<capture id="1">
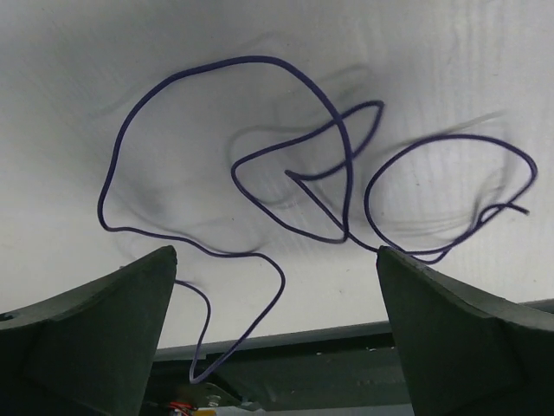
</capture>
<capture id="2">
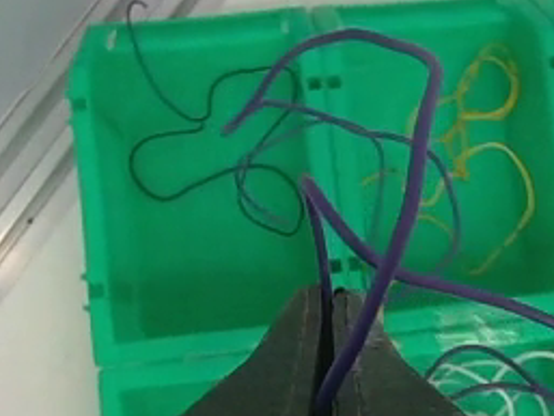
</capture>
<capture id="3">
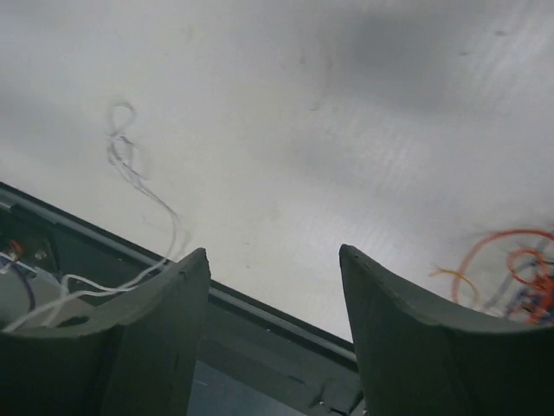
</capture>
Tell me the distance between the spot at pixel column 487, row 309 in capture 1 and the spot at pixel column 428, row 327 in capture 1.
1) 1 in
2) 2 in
1)
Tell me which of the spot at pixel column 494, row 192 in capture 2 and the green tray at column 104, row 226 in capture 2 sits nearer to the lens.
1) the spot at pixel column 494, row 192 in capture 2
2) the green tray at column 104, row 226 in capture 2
2)
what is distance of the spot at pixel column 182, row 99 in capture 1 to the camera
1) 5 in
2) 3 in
1)
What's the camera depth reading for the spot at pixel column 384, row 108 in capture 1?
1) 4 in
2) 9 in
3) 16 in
1)
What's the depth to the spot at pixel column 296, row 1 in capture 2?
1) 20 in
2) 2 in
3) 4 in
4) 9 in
1)
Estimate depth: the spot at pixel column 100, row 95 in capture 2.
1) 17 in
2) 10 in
1)
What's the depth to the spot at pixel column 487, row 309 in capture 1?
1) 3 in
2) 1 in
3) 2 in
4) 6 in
1)
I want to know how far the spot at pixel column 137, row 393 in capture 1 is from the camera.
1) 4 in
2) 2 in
1)
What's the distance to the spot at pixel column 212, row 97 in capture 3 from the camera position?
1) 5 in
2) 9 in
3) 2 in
2)
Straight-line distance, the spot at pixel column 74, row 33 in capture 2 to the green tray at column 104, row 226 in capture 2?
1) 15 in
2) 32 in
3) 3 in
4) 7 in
4)
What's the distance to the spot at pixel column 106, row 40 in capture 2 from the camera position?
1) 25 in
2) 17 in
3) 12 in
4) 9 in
2)
